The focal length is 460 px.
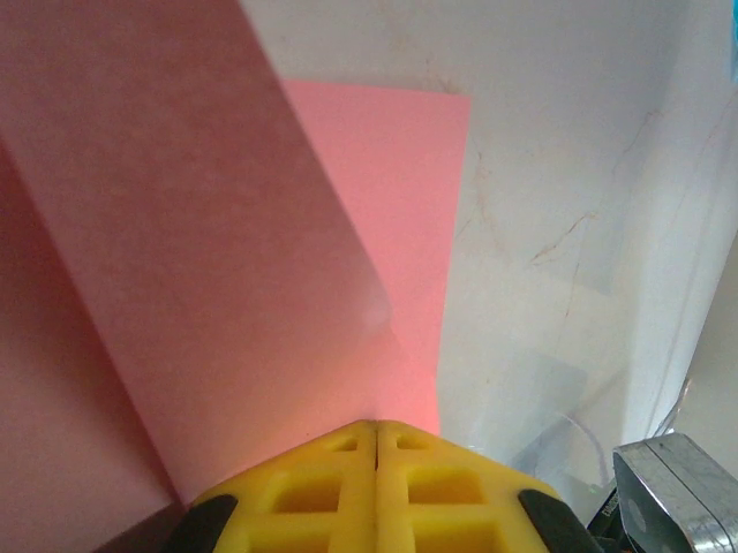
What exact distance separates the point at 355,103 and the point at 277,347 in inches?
1.50

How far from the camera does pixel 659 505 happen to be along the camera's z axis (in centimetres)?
12.6

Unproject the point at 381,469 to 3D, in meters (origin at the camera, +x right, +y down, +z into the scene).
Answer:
(0.002, 0.030, 0.071)

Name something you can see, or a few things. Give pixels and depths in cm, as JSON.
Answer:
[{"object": "paper", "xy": [231, 265], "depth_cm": 5.9}]

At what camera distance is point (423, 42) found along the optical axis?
0.236 feet

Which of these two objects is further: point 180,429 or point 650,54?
point 650,54

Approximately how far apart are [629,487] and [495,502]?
0.114m

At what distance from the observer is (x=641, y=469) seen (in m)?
0.136

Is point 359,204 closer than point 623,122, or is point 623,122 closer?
point 359,204

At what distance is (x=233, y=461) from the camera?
0.227 feet

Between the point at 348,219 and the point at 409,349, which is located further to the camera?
the point at 409,349

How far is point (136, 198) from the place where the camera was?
4.9cm

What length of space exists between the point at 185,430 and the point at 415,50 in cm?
6.6

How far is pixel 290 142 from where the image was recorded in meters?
0.060

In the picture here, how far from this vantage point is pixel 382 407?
0.306 feet

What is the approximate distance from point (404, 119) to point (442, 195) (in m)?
0.019

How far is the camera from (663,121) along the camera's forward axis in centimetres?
17.6

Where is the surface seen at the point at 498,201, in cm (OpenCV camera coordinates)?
(2.9, -1.7, 10.3)
